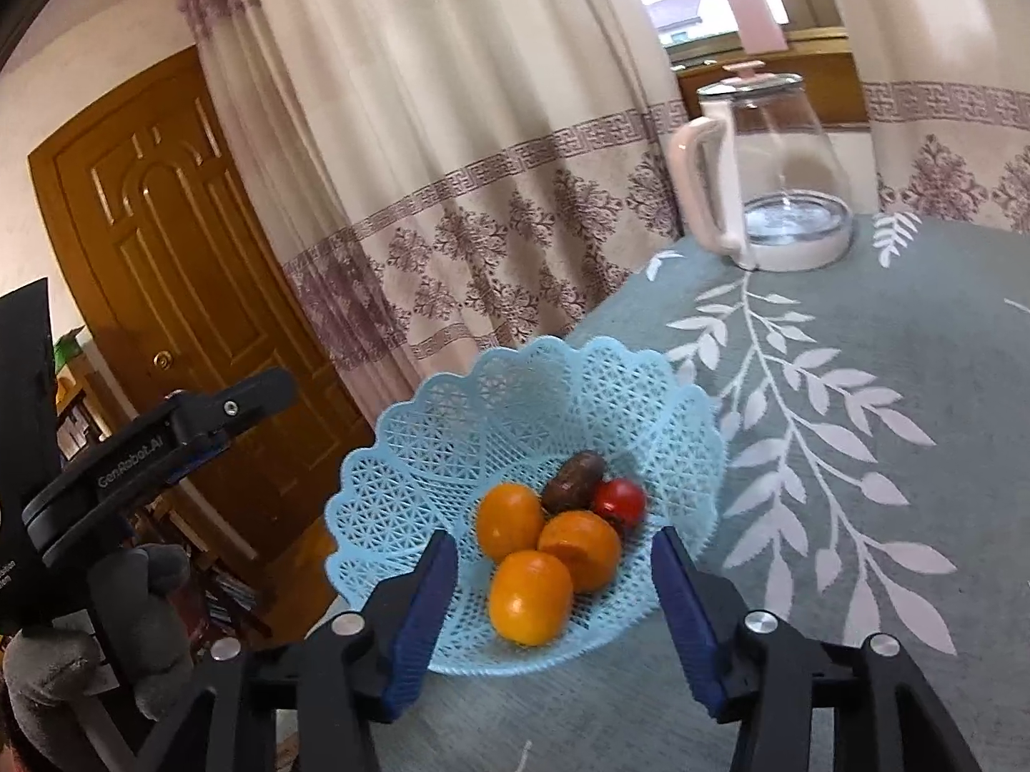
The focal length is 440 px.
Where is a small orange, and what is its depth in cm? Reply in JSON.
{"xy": [580, 539], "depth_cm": 19.6}
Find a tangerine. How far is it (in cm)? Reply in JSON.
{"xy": [508, 520], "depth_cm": 21.8}
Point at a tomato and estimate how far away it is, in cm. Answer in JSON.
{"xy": [620, 500], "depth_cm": 21.9}
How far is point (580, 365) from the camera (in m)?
0.29
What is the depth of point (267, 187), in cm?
103.9
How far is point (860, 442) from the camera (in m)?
0.21
